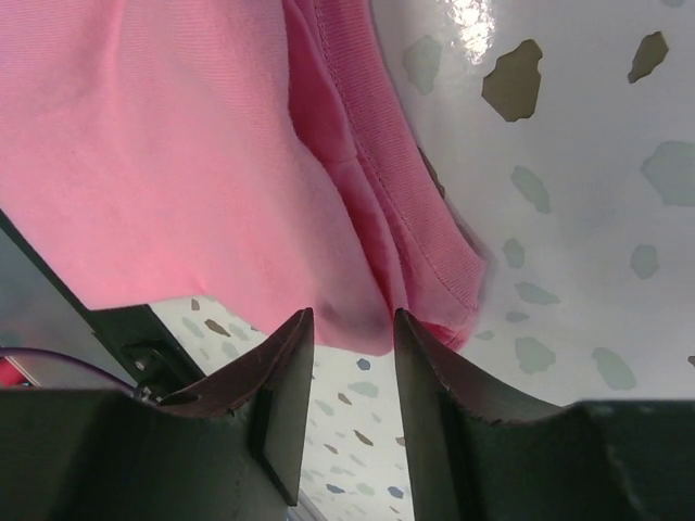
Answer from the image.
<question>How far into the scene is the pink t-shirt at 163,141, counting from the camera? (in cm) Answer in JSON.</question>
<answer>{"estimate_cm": 14.3}</answer>
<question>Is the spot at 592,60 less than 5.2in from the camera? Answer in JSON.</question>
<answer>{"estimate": true}</answer>
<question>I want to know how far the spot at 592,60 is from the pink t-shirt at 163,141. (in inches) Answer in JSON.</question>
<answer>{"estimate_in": 5.0}</answer>
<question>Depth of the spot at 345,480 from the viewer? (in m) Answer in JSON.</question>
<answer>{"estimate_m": 0.325}</answer>
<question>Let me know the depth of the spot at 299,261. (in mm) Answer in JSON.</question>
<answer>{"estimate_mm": 143}</answer>
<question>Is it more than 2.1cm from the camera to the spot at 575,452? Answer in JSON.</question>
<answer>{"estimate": true}</answer>
